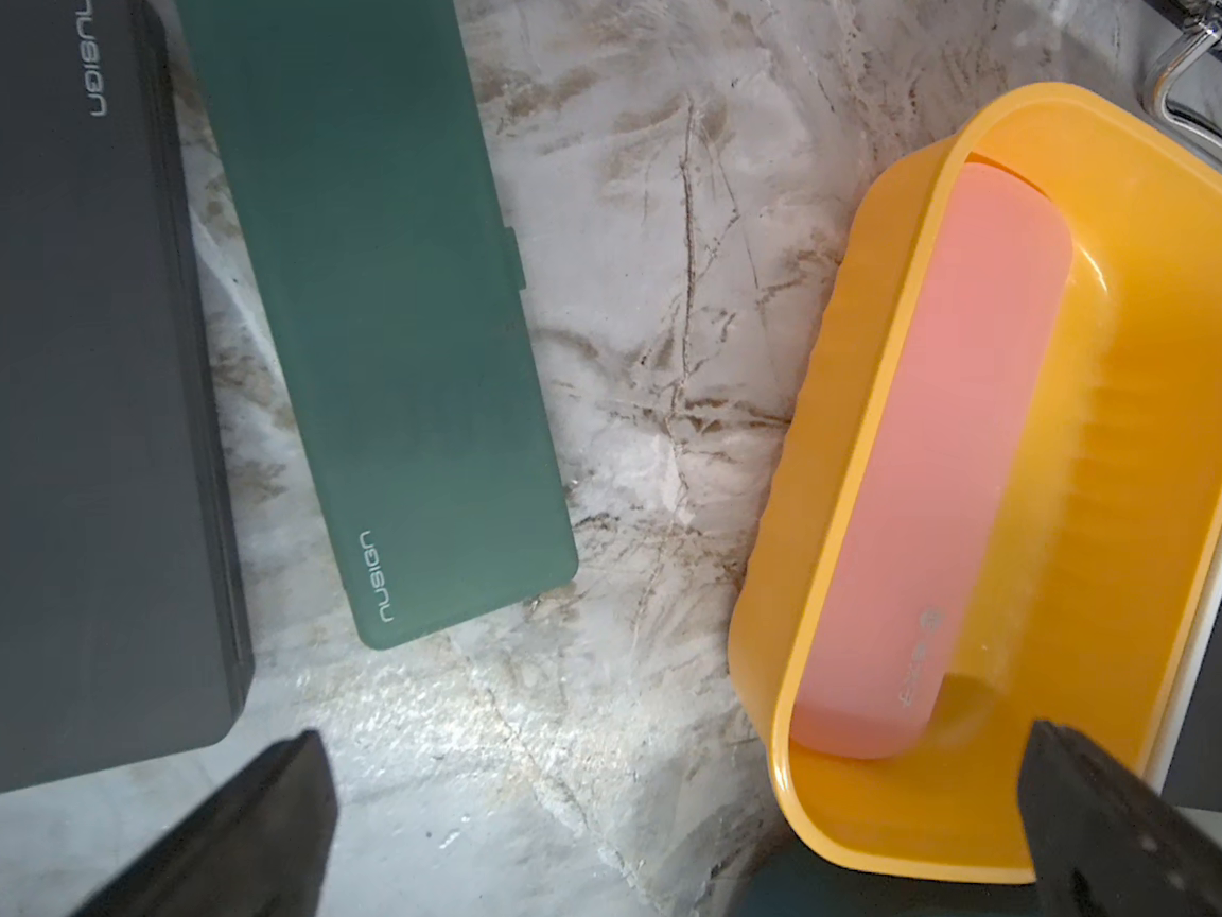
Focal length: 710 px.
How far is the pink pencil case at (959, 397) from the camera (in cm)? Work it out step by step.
Real size ~ 21.5 cm
Opposite edges: (851, 757), (1025, 182)
Size in pixels = sqrt((1025 - 851)**2 + (757 - 182)**2) = 601 px
Depth = focal length * real size / size in pixels = 710 * 21.5 / 601 = 25.4 cm
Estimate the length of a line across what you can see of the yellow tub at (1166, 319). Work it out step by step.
Real size ~ 24.4 cm
Opposite edges: (886, 872), (1115, 108)
Size in pixels = sqrt((1115 - 886)**2 + (872 - 108)**2) = 798 px
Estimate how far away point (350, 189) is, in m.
0.198
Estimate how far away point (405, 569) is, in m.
0.212
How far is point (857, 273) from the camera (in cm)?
25.2
